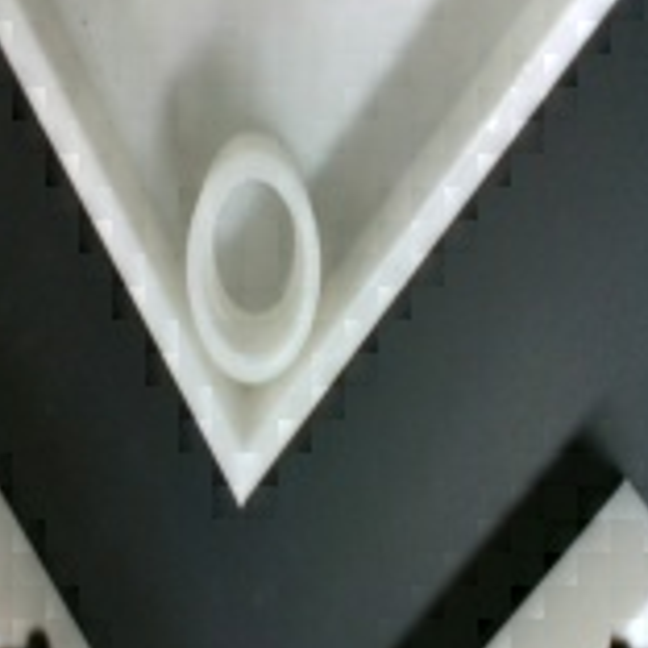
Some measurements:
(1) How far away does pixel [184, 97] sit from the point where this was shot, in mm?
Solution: 175
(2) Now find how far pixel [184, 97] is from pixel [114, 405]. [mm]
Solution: 54
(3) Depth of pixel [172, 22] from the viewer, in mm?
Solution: 172
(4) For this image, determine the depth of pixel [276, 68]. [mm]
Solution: 177
